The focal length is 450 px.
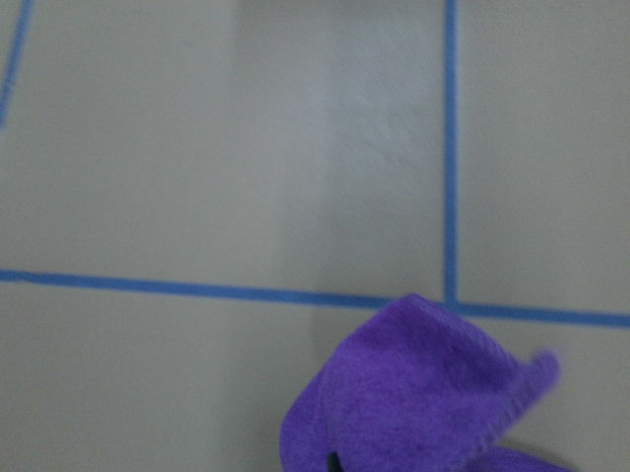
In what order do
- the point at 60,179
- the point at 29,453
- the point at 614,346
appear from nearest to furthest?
the point at 614,346, the point at 29,453, the point at 60,179

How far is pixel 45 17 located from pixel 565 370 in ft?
1.702

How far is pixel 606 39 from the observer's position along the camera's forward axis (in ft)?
1.156

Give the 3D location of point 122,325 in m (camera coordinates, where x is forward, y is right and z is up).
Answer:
(0.346, -0.147, -0.070)

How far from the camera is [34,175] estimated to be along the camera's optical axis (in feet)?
1.250

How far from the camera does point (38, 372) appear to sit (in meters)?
0.345

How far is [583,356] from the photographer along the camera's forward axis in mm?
308

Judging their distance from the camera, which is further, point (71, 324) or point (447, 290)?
point (71, 324)

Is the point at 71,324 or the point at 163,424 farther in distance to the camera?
the point at 71,324

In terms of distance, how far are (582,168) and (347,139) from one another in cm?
17.4

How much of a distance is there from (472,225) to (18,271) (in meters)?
0.356

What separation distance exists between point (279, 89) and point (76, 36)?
7.71 inches

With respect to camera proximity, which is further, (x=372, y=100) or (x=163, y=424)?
(x=372, y=100)

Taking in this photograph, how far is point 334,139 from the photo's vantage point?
35.9cm

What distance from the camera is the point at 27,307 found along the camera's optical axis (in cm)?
35.7

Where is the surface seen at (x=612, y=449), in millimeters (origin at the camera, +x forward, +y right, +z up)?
(295, 193, -141)

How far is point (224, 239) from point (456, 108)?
20.6cm

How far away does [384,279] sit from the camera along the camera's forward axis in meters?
0.332

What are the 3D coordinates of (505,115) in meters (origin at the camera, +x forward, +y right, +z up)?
(0.348, 0.145, 0.091)

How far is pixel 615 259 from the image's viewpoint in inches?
12.55

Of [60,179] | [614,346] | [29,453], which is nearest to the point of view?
[614,346]

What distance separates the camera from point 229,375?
33.0 centimetres

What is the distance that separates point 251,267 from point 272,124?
118mm
